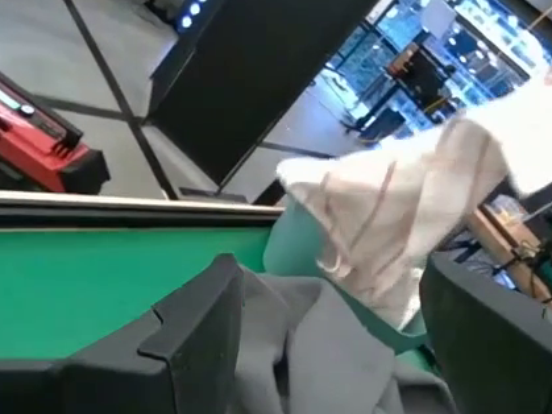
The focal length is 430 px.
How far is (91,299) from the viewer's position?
0.388m

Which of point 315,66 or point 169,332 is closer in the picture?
point 169,332

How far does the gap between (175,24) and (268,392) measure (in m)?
3.488

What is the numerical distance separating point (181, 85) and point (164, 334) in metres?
2.125

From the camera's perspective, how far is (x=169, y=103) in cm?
210.7

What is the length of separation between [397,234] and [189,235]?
25.2 cm

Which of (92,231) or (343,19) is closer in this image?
(92,231)

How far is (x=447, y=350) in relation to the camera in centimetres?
8.9

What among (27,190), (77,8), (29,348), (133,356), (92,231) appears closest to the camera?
(133,356)

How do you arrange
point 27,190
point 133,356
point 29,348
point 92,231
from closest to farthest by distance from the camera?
point 133,356 → point 29,348 → point 92,231 → point 27,190

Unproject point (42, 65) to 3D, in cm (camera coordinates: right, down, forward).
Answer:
(-109.3, -66.5, 201.8)

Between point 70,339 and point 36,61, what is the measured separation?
2.064 m

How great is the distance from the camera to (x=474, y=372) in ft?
0.259

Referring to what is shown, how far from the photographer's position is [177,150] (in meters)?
2.196

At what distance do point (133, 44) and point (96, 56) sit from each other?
45.3cm

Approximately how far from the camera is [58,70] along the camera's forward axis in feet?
6.783

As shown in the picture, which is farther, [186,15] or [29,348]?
[186,15]

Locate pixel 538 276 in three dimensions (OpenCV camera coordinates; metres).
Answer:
(1.110, 0.293, 1.758)

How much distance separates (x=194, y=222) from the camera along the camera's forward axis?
54.9cm

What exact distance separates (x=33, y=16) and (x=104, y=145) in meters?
0.991

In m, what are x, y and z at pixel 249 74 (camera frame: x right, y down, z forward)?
(-0.116, -0.589, 1.896)

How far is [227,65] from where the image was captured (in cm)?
192.8

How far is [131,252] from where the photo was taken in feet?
1.499
